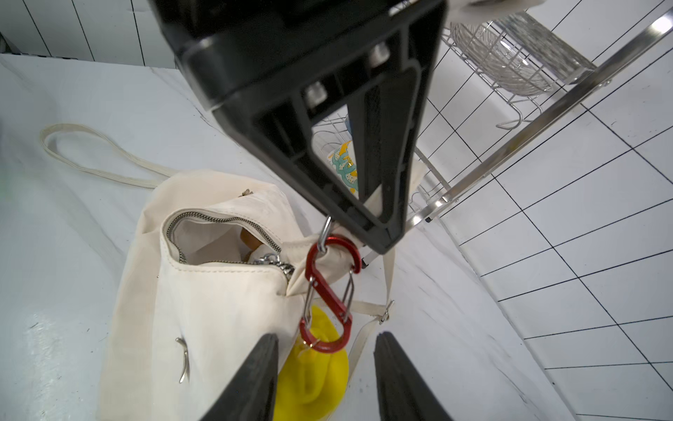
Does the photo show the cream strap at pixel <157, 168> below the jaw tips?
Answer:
No
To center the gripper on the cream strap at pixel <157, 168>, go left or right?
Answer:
Left
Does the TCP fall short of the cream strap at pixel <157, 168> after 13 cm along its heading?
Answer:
Yes
